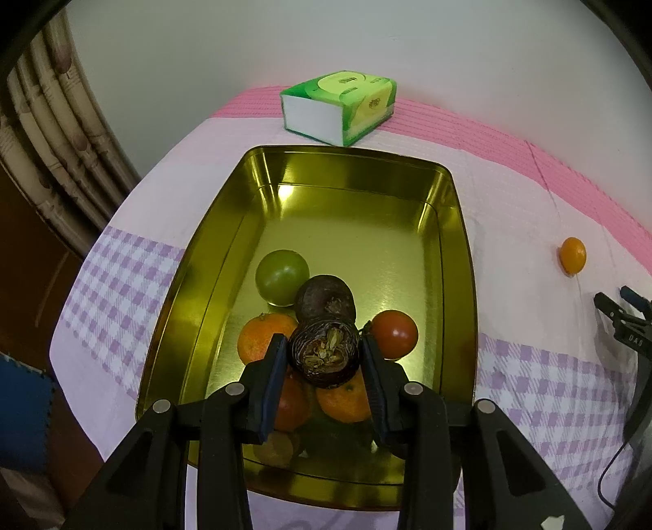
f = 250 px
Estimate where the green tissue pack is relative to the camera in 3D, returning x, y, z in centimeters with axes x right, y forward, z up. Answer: [1.0, 22.9, 18.1]
